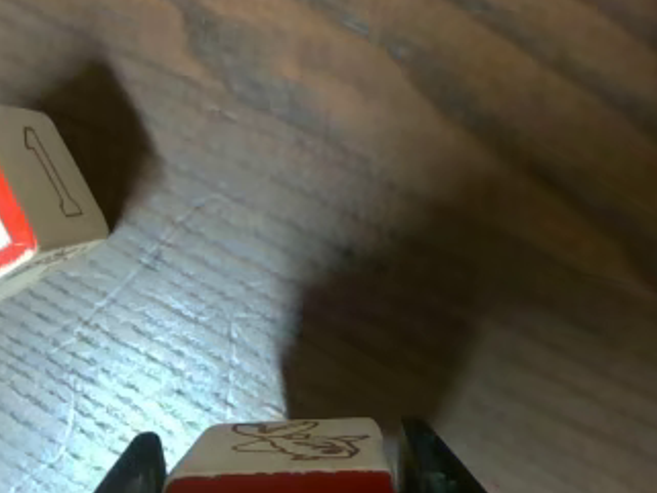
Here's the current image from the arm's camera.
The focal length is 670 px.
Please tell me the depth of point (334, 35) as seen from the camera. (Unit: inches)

Approximately 4.9 inches.

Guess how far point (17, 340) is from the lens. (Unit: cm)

Approximately 13.6 centimetres.

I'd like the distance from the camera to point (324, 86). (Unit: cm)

Approximately 12.6 centimetres.

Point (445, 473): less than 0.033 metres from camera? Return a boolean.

False

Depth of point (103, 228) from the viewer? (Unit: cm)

Approximately 12.8 centimetres.

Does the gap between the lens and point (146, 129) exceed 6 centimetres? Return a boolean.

True

